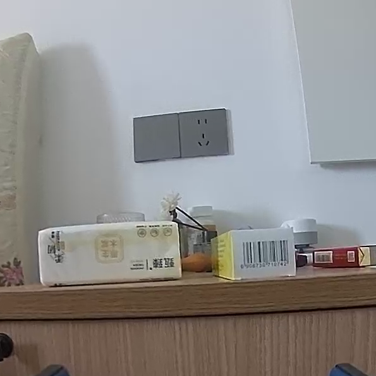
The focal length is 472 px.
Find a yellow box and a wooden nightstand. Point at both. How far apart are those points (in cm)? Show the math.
Yellow box: at (255, 253), depth ≈ 35.8 cm
Wooden nightstand: at (180, 295), depth ≈ 35.8 cm
Offset across the image ≈ 6.6 cm
Depth offset = 35.8 - 35.8 = 0.0 cm
Distance = sqrt(offset across the image^2 + depth offset^2) = sqrt(6.6^2 + 0.0^2) = 6.6 cm
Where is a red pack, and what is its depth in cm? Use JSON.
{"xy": [345, 256], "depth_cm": 47.9}
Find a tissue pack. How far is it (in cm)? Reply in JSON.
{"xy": [110, 253], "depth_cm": 42.2}
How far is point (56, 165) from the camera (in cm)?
83.7
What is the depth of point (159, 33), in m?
0.81
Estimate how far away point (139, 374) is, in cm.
37.2
